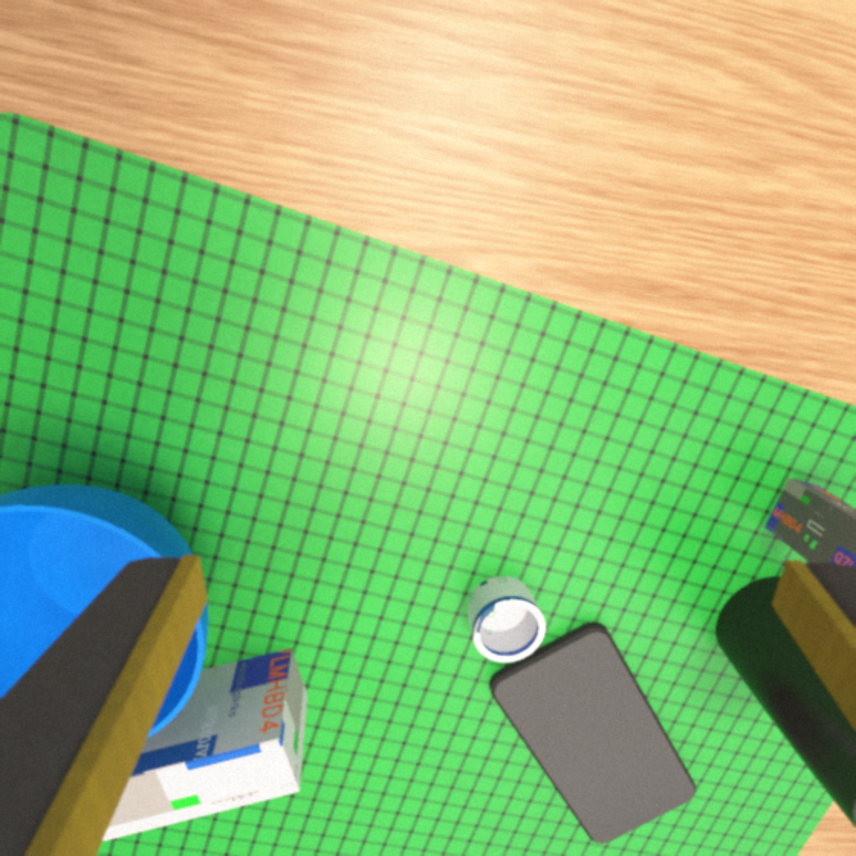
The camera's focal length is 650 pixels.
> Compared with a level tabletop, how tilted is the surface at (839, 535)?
roughly 90°
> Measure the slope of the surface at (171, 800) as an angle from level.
roughly 0°
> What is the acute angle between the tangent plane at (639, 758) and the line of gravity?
roughly 90°
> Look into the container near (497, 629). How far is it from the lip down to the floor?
roughly 2 cm
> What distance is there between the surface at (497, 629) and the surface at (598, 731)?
roughly 9 cm
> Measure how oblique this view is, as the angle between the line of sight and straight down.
roughly 20°
